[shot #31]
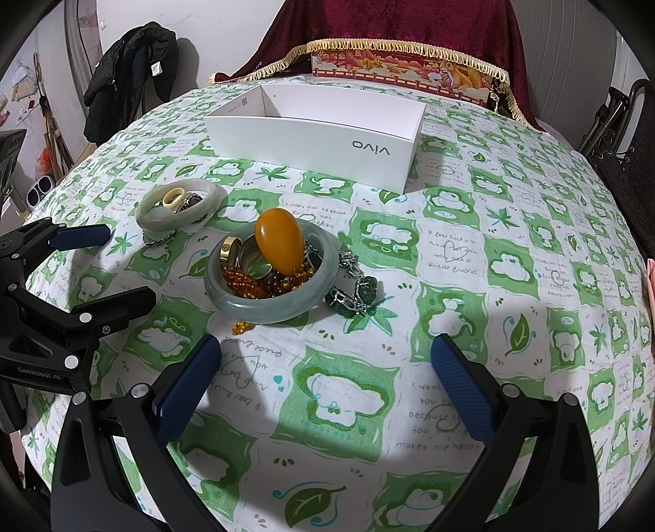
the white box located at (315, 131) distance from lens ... 16.0 cm
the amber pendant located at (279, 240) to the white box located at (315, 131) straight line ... 9.7 cm
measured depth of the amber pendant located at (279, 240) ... 11.4 cm
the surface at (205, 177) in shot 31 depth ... 19.4 cm
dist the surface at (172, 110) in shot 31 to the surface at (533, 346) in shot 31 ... 60.6 cm
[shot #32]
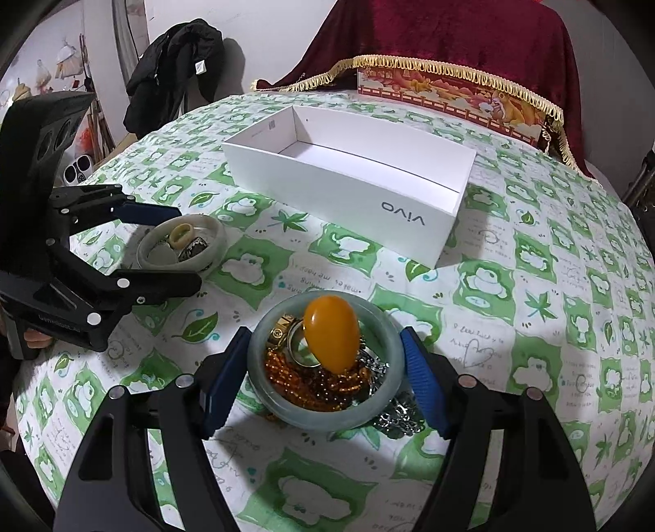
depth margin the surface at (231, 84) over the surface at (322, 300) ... 74.4 cm
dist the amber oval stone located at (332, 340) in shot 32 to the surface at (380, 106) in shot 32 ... 38.9 cm
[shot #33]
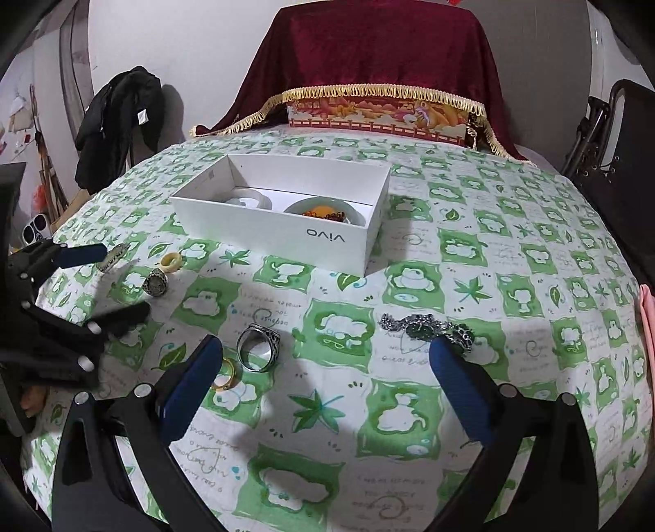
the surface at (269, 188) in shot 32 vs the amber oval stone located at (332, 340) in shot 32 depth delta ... 9.2 cm
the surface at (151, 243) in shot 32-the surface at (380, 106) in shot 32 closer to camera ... the surface at (151, 243) in shot 32
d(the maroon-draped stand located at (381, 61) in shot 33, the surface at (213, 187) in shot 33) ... 39.9 cm
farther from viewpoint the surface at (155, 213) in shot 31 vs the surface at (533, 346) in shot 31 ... the surface at (155, 213) in shot 31
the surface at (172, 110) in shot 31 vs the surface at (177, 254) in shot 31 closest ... the surface at (177, 254) in shot 31
